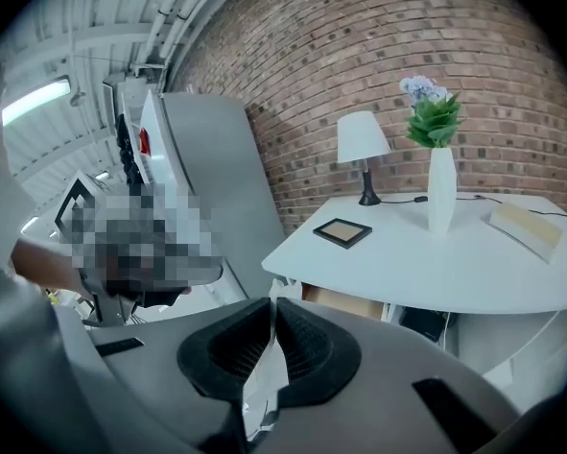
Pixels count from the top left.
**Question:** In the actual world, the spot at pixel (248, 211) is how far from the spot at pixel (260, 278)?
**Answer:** Approx. 17.4 inches

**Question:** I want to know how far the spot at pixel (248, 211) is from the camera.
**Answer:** Approx. 32.7 inches

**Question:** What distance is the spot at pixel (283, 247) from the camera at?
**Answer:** Approx. 18.8 inches

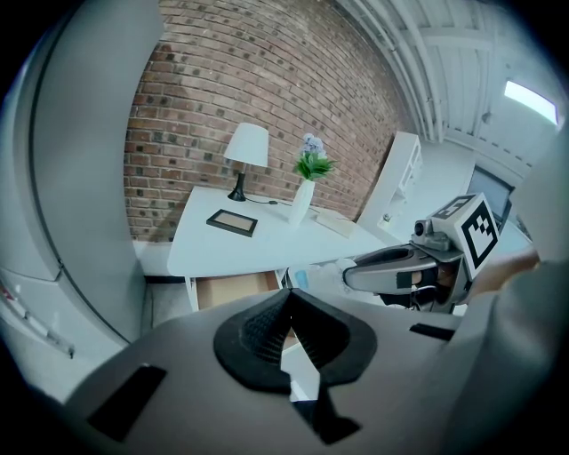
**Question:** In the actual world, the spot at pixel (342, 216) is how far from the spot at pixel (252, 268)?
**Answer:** Approx. 43.3 inches

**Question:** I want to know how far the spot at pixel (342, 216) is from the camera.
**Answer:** Approx. 47.5 inches

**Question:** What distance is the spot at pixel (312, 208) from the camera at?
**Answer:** Approx. 42.3 inches

